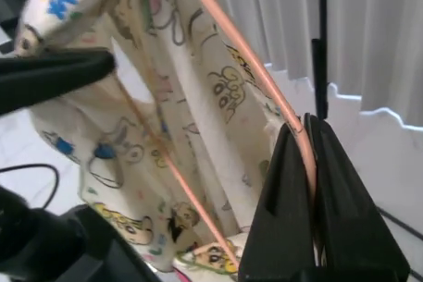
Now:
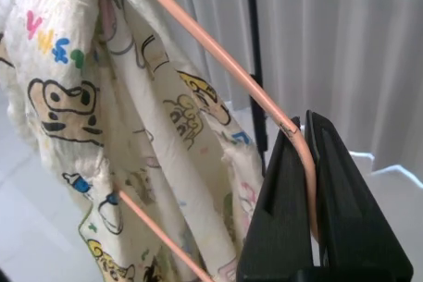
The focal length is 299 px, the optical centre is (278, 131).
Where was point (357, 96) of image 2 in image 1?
[422, 68]
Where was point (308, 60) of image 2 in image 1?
[370, 29]
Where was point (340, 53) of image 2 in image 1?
[406, 20]
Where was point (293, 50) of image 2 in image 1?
[354, 19]
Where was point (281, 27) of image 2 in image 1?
out of view
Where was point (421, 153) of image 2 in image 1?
out of view
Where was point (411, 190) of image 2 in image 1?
out of view
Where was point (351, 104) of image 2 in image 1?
[414, 76]
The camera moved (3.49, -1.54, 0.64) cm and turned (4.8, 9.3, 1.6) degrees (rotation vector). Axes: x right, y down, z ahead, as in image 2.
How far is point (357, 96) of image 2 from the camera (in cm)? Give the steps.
In image 1: (422, 68)
Lens distortion: small
Corrected for the turn = (422, 68) rotated by (-4.8, -9.3, -1.6) degrees = (363, 94)
Parallax in x = 363 - 357 = 6 px, too small to triangulate
Depth ~ 139.8 cm
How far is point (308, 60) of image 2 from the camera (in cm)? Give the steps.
In image 1: (370, 29)
Lens distortion: small
Corrected for the turn = (370, 29) rotated by (-4.8, -9.3, -1.6) degrees = (315, 58)
Parallax in x = 315 - 308 = 7 px, too small to triangulate
Depth ~ 144.4 cm
